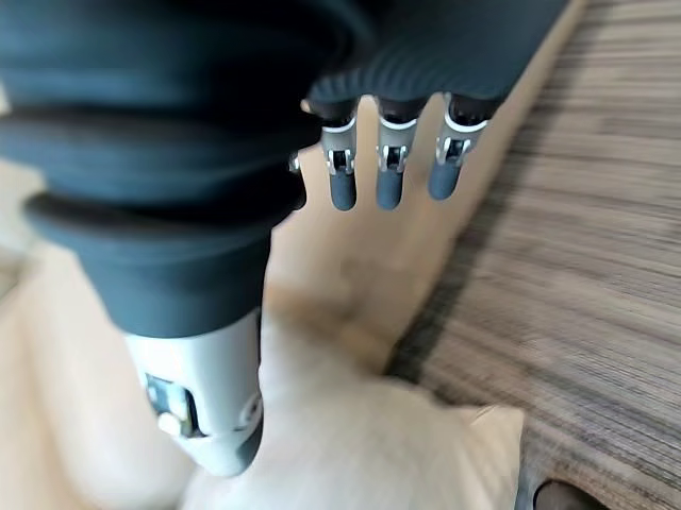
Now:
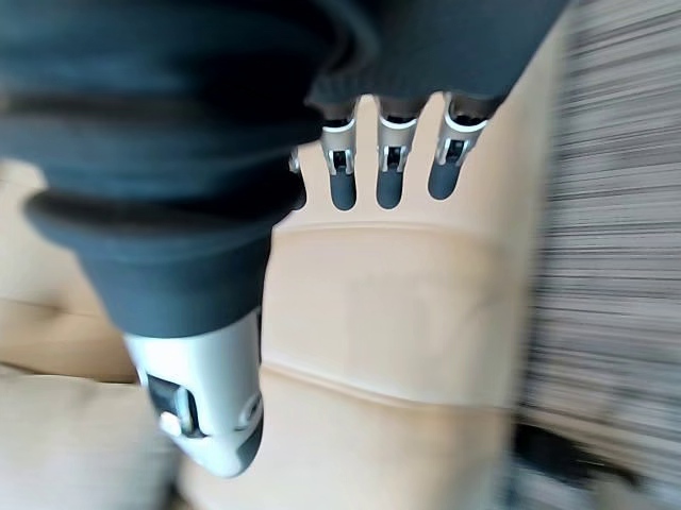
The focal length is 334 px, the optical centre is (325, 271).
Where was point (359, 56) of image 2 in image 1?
on the gripper
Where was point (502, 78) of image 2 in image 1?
on the gripper
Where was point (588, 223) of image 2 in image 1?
[567, 185]
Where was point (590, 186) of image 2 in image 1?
[584, 146]
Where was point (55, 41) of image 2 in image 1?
on the gripper
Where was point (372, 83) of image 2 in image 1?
on the gripper
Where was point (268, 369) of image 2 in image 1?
hidden
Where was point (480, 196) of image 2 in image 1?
hidden
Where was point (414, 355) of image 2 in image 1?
hidden
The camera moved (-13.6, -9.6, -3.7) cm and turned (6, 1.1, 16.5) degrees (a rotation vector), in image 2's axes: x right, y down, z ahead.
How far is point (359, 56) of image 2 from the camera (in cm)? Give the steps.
In image 1: it moves with the camera, so can't triangulate
Estimated depth ≈ 6.3 cm
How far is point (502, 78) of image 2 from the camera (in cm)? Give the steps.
In image 1: it moves with the camera, so can't triangulate
Estimated depth ≈ 7.4 cm
